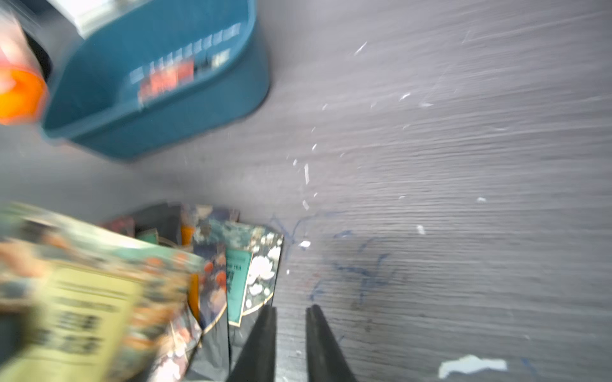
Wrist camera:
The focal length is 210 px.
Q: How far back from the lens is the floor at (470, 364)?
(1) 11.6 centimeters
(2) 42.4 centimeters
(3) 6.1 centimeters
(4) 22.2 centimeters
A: (1)
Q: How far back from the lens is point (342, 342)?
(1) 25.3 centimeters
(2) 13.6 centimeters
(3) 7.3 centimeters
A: (2)
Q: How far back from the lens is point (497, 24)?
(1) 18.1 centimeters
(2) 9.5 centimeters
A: (1)
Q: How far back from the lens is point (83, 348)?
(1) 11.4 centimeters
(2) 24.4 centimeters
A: (1)
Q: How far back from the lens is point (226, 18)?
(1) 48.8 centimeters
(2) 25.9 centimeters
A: (2)
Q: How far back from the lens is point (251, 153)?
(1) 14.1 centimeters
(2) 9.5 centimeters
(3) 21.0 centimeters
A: (3)
